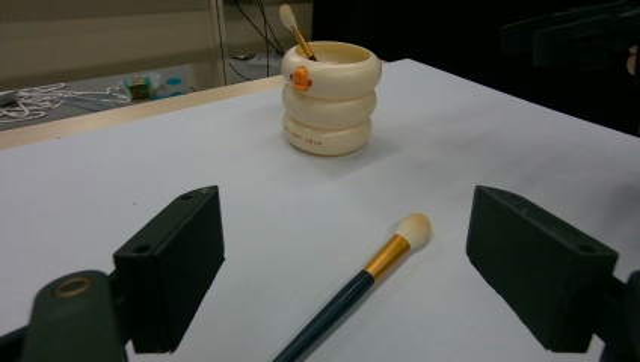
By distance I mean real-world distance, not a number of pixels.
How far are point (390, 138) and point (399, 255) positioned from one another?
191mm

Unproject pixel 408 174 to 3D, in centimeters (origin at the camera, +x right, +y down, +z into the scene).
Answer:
(9.3, -0.6, 33.9)

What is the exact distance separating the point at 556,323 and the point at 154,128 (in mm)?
409

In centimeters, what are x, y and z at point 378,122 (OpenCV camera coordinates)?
(7.8, -7.5, 42.8)

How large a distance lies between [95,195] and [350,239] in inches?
8.87

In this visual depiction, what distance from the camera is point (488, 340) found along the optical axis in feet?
0.66

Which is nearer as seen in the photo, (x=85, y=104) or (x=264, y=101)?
(x=264, y=101)

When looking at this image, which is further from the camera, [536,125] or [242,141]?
[536,125]

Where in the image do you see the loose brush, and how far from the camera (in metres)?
(355, 284), 0.218 metres

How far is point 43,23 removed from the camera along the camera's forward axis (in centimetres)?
118.9

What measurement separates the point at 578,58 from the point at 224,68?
168.1 cm

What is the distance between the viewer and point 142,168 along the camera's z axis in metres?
0.32

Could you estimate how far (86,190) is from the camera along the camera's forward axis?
0.29 metres

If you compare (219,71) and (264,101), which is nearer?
(264,101)

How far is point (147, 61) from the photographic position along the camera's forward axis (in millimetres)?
1466

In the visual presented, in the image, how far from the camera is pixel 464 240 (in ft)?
0.88

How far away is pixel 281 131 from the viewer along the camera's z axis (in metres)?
0.40

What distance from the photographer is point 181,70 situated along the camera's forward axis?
7.258 feet
